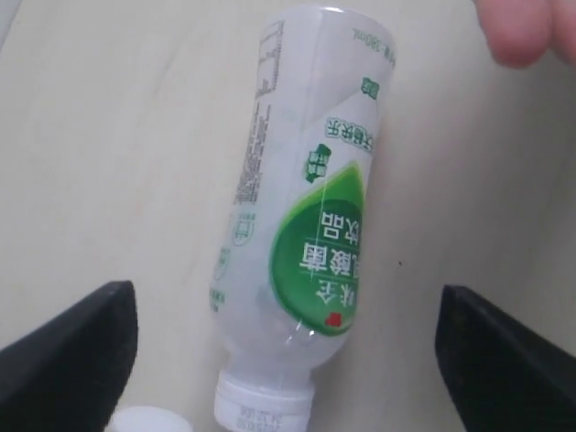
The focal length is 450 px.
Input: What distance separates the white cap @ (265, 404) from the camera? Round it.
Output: 18 cm
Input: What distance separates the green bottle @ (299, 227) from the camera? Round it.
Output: 17 cm
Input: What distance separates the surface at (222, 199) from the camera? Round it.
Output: 25 cm
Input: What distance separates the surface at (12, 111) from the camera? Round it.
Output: 31 cm
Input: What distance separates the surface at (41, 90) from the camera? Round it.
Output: 31 cm
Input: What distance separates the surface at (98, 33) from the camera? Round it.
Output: 30 cm
